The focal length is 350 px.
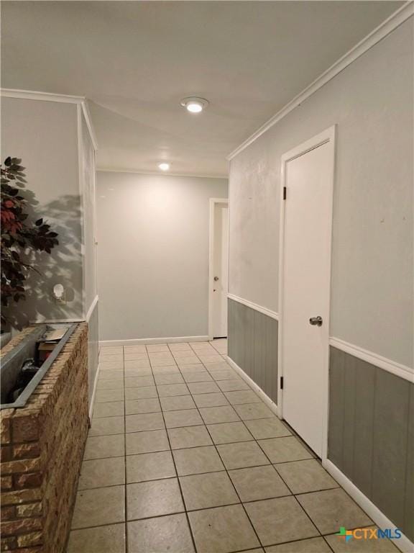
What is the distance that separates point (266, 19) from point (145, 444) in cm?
269

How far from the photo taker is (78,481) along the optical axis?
2104 millimetres

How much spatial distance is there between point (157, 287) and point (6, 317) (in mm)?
2771

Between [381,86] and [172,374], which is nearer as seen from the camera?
[381,86]

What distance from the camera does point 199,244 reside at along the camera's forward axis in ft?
17.3

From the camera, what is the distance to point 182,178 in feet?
16.9

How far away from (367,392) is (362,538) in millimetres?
690

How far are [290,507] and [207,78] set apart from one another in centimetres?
261

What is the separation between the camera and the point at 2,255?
219 centimetres

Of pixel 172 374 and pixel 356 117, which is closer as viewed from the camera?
pixel 356 117

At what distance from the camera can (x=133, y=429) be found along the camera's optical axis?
273 cm

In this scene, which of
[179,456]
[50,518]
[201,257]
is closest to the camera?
[50,518]

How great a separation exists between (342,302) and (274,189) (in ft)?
4.33

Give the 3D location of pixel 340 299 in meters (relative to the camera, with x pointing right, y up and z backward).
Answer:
(0.79, -0.13, -2.07)

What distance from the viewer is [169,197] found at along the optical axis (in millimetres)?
5113

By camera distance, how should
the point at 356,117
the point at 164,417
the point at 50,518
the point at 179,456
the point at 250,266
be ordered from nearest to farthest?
the point at 50,518, the point at 356,117, the point at 179,456, the point at 164,417, the point at 250,266

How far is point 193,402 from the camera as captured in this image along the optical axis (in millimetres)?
3209

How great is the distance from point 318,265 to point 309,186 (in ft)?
1.86

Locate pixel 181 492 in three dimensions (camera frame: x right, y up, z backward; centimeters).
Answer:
(-15, -126, -203)

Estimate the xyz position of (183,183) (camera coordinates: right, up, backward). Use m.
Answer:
(-0.35, 1.38, -5.16)

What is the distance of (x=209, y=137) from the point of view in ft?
11.4

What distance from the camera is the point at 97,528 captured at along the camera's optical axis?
5.80ft
